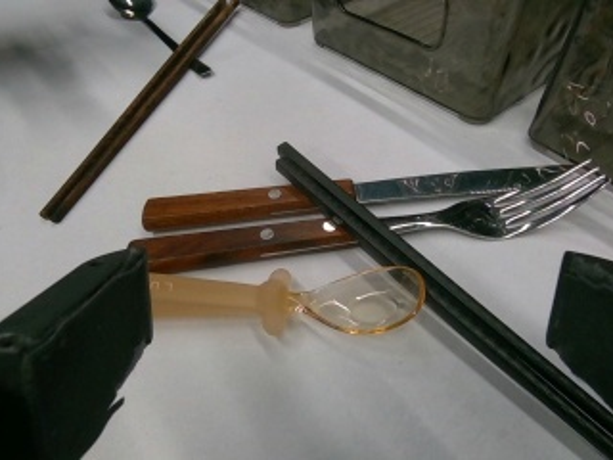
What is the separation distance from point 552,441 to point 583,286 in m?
0.073

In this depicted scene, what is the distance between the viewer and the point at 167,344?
15.7cm

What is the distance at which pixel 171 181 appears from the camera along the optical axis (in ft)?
0.712

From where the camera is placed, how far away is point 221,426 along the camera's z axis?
0.135 meters

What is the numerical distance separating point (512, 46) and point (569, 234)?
93mm

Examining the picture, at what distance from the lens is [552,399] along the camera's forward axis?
12.9 centimetres

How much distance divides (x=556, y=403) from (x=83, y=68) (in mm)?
352

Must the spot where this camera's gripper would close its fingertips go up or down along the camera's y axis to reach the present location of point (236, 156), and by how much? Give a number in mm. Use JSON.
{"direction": "up", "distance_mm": 46}

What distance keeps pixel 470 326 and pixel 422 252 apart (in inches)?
1.54

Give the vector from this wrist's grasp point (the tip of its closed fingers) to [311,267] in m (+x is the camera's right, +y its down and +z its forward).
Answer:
(-0.007, 0.009, 0.063)

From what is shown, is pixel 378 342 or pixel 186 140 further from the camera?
pixel 186 140

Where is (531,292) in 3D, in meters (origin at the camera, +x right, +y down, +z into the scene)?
(0.085, 0.024, 0.157)

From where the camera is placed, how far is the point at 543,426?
0.419 ft

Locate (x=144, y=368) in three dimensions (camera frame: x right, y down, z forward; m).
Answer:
(-0.059, 0.051, 0.151)

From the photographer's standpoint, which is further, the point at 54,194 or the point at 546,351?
the point at 54,194

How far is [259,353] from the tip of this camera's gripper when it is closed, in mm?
61

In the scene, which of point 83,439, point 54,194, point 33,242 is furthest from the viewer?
point 54,194

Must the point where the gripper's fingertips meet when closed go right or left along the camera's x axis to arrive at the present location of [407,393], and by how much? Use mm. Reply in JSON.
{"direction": "right", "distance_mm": 25}

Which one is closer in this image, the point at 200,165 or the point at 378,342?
the point at 378,342

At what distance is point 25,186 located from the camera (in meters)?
0.225

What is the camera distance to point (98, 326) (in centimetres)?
6.6

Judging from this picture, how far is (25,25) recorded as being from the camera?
0.375 meters

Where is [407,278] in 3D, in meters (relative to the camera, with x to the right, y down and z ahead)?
(0.038, 0.018, 0.157)

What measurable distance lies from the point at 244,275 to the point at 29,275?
9.7 centimetres

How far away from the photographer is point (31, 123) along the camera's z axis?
10.48 inches

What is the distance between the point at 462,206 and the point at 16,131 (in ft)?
0.887

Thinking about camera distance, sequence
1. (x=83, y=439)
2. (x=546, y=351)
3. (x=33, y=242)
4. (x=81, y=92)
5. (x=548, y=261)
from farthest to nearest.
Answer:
(x=81, y=92)
(x=33, y=242)
(x=548, y=261)
(x=546, y=351)
(x=83, y=439)
